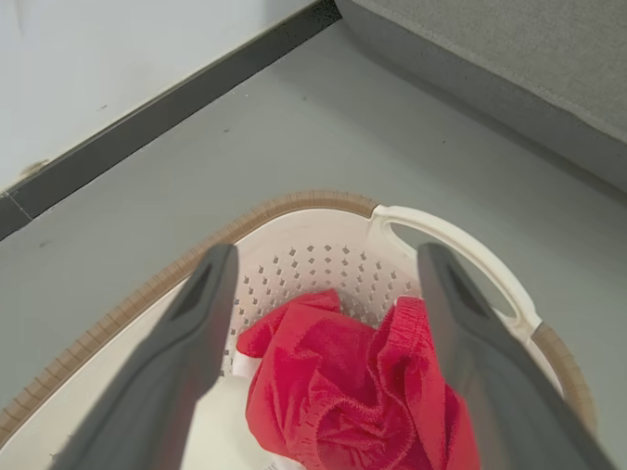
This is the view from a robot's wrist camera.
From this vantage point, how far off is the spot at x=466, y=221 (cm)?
approximately 46 centimetres
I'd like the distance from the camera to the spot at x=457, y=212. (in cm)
approximately 47 centimetres
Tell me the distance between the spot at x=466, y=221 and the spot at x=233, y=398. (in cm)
approximately 28 centimetres
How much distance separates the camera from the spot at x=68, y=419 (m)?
approximately 0.26 metres
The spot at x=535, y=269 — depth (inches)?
approximately 17 inches
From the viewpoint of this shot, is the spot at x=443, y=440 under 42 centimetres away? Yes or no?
yes
